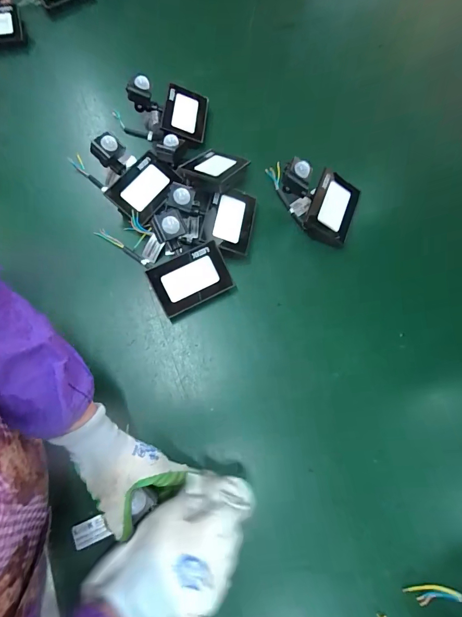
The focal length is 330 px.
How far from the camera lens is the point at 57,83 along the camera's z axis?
0.677 metres

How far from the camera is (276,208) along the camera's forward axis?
534 mm

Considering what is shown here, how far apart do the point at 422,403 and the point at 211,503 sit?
0.528m

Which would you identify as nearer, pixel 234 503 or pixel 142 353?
pixel 234 503

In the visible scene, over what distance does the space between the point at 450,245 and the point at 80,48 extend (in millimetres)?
867

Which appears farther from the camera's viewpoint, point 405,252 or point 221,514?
point 405,252

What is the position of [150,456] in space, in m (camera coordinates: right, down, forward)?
(-0.087, 0.158, 0.356)

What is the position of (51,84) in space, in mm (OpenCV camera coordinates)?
(-375, -468, 675)

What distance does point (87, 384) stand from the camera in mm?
346

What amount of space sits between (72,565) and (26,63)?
88.8cm

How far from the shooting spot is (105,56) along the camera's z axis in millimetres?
712

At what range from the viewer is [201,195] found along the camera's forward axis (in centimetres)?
51.4

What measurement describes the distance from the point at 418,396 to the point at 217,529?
20.71 inches

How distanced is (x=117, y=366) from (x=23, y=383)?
0.562 feet

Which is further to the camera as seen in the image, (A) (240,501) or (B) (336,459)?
(B) (336,459)

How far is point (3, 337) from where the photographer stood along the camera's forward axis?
0.293m

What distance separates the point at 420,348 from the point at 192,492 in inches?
21.23

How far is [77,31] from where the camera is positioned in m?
0.695

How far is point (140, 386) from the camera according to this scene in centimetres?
46.8

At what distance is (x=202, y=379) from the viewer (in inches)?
17.87

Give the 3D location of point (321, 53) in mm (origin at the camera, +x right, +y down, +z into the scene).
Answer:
(283, -797, 1013)

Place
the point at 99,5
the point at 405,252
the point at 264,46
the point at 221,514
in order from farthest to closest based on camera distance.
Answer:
the point at 264,46, the point at 99,5, the point at 405,252, the point at 221,514

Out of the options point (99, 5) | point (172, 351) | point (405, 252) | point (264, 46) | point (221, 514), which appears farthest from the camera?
point (264, 46)
